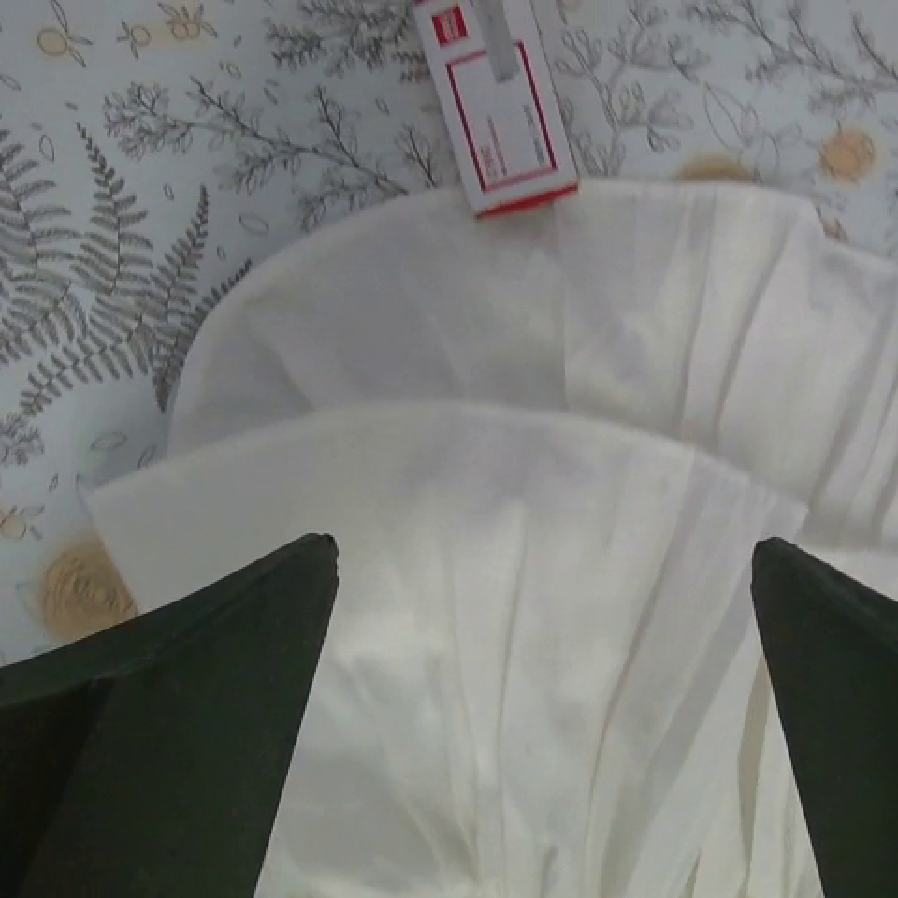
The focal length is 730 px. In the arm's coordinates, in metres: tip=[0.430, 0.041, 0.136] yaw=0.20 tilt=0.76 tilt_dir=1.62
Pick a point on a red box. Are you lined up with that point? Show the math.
Red box: at (498, 113)
Going straight down, the gripper lands at: (507, 482)
Gap right in the picture ≈ -0.001 m
Gap up in the picture ≈ 0.121 m
Picture right, in the arm's axes = (cos(yaw), sin(yaw)) = (cos(0.20), sin(0.20)) = (0.980, 0.199)
Picture up, in the arm's axes = (-sin(yaw), cos(yaw)) = (-0.199, 0.980)
Move = gap right · picture right + gap up · picture up = -0.001 · (0.980, 0.199) + 0.121 · (-0.199, 0.980) = (-0.025, 0.118) m
New position = tip + move = (0.430, 0.041) + (-0.025, 0.118) = (0.405, 0.159) m
Length of the move = √((-0.025)² + 0.118²) = 0.121 m
Lined up (within 0.02 m)? 0.121 ≥ 0.02, so no
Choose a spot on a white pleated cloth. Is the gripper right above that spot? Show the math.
White pleated cloth: at (573, 468)
Going straight down, the gripper lands at: (507, 482)
Gap right in the picture ≈ 0.022 m
Gap up in the picture ≈ 0.004 m
Picture right, in the arm's axes = (cos(yaw), sin(yaw)) = (cos(0.20), sin(0.20)) = (0.980, 0.199)
Picture up, in the arm's axes = (-sin(yaw), cos(yaw)) = (-0.199, 0.980)
Move = gap right · picture right + gap up · picture up = 0.022 · (0.980, 0.199) + 0.004 · (-0.199, 0.980) = (0.021, 0.008) m
New position = tip + move = (0.430, 0.041) + (0.021, 0.008) = (0.451, 0.049) m
Length of the move = √(0.021² + 0.008²) = 0.022 m
Lined up (within 0.02 m)? 0.022 ≥ 0.02, so no
